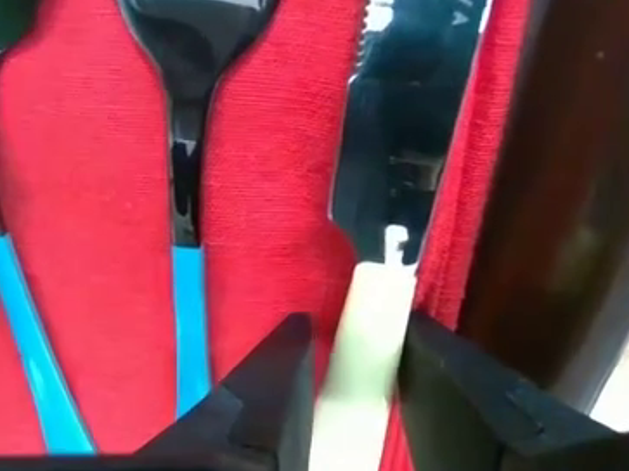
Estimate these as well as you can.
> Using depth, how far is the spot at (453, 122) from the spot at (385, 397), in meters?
0.048 m
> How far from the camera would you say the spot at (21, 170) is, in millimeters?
90 mm
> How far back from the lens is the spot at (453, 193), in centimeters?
8.8 cm
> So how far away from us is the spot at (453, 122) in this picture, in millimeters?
81 mm
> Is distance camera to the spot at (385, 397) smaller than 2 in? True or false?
false
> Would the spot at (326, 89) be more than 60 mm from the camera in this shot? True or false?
true
